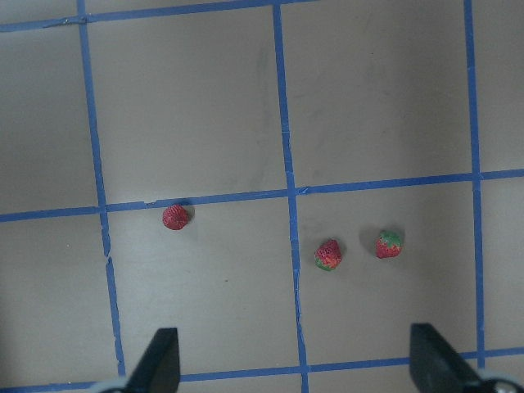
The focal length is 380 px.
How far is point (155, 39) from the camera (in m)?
0.47
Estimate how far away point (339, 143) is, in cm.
48.1
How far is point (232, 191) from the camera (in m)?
0.49
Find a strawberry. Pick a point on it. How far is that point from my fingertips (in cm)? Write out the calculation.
Where the fingertips would meet: at (292, 334), depth: about 16.0 cm
Strawberry: at (328, 255), depth: about 46.6 cm
Ahead = object depth - fingertip depth = 46.6 - 16.0 = 30.6 cm
Right of the fingertips: about 6.8 cm
Down from the fingertips: about 1.3 cm
Total distance = sqrt(ahead^2 + right^2 + down^2) = sqrt(30.6^2 + 6.8^2 + 1.3^2) = 31.4 cm
